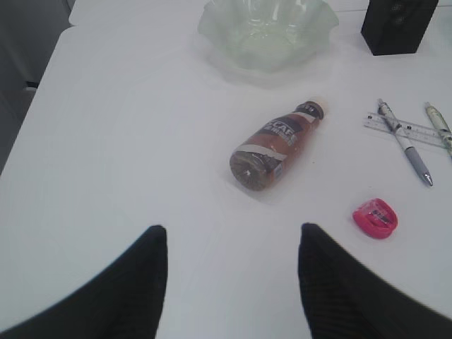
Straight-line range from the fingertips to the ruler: 41.6 cm.
